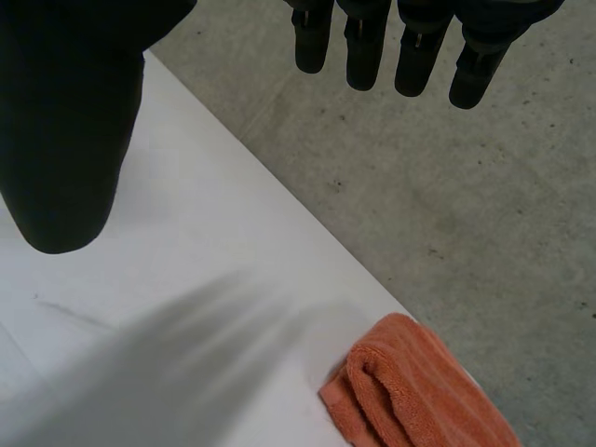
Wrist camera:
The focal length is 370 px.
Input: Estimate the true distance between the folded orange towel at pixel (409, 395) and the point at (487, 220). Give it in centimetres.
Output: around 40.7 cm
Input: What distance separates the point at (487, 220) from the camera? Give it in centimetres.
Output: around 59.3 cm
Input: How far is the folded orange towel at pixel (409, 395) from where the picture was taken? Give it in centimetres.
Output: around 28.1 cm
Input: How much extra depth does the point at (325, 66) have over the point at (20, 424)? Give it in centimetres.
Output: around 48.8 cm
